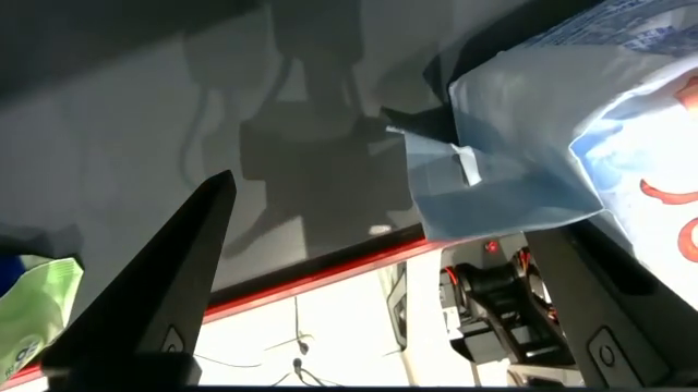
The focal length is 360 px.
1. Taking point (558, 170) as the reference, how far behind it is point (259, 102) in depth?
Something like 0.098 m.
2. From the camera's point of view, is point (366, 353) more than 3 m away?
No.
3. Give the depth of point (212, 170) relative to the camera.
Estimated at 0.192 m.
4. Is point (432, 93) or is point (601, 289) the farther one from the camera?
That's point (432, 93).
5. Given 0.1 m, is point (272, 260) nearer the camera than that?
No.
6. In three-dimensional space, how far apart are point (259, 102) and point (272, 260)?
They're about 0.086 m apart.
